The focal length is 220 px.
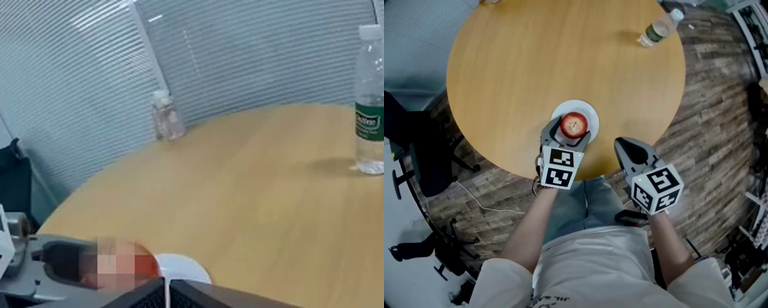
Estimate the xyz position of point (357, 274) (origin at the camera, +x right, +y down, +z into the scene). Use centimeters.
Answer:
(18.0, 12.3, 18.4)

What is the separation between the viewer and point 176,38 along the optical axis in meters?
0.887

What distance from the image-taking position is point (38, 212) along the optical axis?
1.338 metres

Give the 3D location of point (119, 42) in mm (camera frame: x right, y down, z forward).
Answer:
(-318, -514, 900)

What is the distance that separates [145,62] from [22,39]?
27.96 inches

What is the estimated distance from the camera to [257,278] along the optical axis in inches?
8.86

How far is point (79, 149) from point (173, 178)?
852mm

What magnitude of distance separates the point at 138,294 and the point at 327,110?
0.700 m

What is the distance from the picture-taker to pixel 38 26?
2.832 ft

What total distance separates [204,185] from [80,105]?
890 mm

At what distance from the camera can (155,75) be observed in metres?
0.956

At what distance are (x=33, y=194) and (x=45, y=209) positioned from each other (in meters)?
0.144

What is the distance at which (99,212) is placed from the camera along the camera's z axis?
48.4 cm

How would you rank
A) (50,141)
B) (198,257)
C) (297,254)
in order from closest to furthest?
(297,254), (198,257), (50,141)

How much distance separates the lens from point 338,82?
909 mm

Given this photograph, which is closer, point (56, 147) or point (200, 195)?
point (200, 195)

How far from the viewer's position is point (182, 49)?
2.971ft

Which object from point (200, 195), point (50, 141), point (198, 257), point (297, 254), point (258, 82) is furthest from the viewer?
point (50, 141)

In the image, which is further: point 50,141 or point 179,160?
point 50,141

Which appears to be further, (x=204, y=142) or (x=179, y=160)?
(x=204, y=142)

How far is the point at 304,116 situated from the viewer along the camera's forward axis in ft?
2.023

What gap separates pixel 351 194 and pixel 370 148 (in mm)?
80

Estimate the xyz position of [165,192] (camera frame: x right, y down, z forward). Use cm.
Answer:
(-5.9, 8.7, 47.8)
